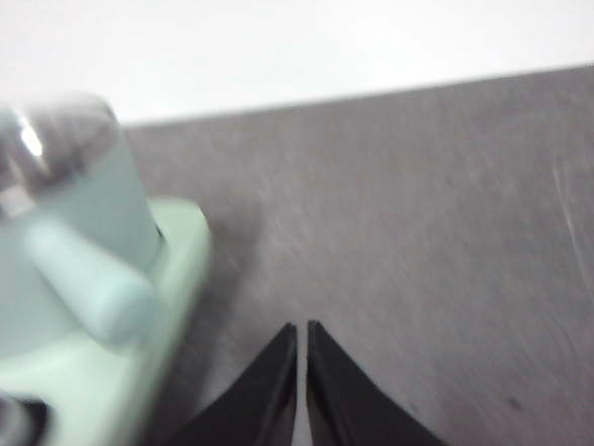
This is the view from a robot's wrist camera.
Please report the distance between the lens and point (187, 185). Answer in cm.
Maybe 53.3 centimeters.
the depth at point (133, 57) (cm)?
70.7 centimeters or so.
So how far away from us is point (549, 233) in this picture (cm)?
Depth: 35.2 centimeters.
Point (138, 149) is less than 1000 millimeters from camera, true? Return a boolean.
true
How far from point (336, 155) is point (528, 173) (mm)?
Roughly 202 millimeters in a straight line.
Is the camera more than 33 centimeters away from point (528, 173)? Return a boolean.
true
